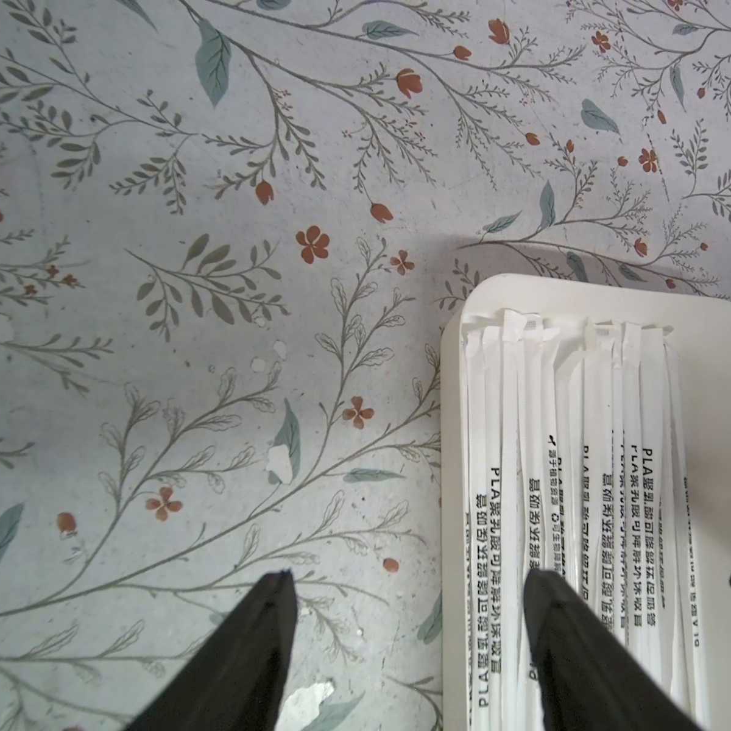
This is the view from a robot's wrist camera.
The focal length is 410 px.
Give me the depth of the storage box at (x=719, y=381). I need it in mm. Format: JSON
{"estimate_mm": 242}
State the lateral offset of the storage box at (x=719, y=381) with respect to the gripper tips. I need it in mm. Format: JSON Positive means right.
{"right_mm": 174}
